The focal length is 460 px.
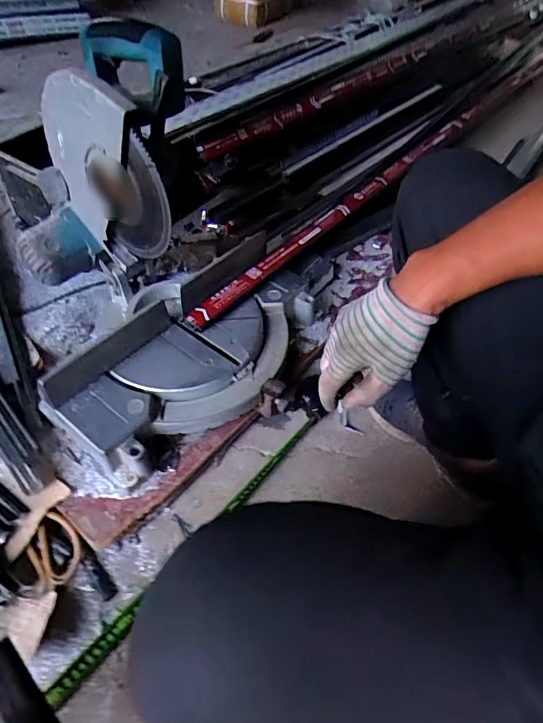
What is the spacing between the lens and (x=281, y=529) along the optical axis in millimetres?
244

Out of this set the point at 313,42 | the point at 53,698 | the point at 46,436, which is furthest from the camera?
the point at 313,42

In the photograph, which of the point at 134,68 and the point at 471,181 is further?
the point at 134,68

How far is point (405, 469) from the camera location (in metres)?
0.77

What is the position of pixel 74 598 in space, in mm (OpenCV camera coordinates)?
(-259, 311, 625)

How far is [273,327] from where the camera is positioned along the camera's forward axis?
0.83 metres

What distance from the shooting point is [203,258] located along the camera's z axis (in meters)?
1.01

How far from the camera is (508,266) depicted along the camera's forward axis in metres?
0.40

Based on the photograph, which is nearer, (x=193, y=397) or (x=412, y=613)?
(x=412, y=613)

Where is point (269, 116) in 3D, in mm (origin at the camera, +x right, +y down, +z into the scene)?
(-7, -655, 1213)

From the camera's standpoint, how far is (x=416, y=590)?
0.23 metres

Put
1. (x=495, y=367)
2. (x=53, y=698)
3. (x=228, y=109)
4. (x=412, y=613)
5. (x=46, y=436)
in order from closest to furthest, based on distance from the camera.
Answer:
(x=412, y=613)
(x=495, y=367)
(x=53, y=698)
(x=46, y=436)
(x=228, y=109)

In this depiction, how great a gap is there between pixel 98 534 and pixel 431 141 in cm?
121.2

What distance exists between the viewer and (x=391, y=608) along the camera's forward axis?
0.22 meters

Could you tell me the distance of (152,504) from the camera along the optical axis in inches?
26.47

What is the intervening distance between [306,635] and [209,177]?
1.10 metres

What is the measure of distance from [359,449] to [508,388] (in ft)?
1.14

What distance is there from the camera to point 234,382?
74.1 centimetres

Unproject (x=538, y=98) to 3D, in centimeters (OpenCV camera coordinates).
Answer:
(94.8, -93.3, 159.3)

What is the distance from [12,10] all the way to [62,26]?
0.678 feet

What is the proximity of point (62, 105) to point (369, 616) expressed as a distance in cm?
67.2

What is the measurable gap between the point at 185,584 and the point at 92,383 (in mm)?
540

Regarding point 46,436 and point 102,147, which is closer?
point 102,147
